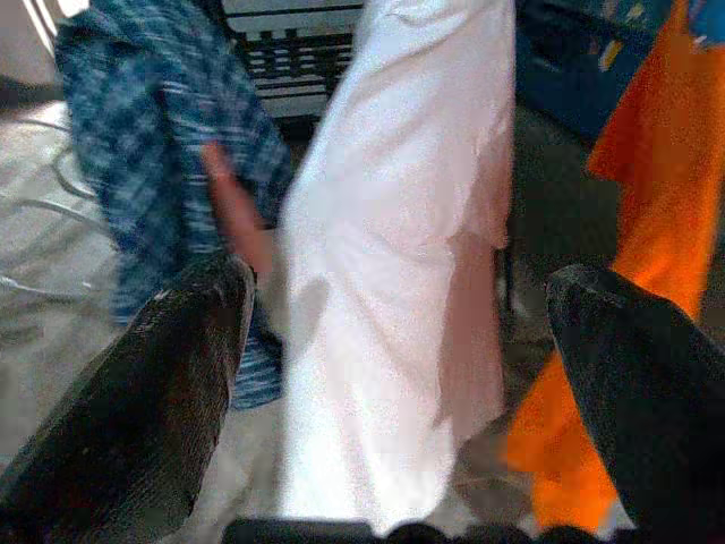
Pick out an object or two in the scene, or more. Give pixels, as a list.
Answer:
- white garment (420, 171)

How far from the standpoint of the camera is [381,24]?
11.49 inches

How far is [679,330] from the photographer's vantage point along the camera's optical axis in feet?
0.229

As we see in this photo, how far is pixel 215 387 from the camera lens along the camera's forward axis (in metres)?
0.080

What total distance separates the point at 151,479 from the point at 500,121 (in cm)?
41.3

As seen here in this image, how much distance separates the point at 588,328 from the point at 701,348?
0.067ft

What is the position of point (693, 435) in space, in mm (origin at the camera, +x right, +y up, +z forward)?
(44, -23, 61)

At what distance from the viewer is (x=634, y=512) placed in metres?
0.072

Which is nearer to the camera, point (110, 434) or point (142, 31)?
point (110, 434)

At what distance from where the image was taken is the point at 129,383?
6.0 centimetres

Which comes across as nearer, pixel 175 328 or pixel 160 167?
pixel 175 328

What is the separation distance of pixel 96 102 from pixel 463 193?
0.914ft

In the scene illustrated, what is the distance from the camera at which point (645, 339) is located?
69 mm

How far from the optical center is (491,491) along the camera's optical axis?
75.3 centimetres

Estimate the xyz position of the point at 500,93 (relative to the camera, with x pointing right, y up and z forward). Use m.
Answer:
(0.117, 0.151, 0.398)

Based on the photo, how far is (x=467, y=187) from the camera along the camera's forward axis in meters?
0.397

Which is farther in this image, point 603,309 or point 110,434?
point 603,309
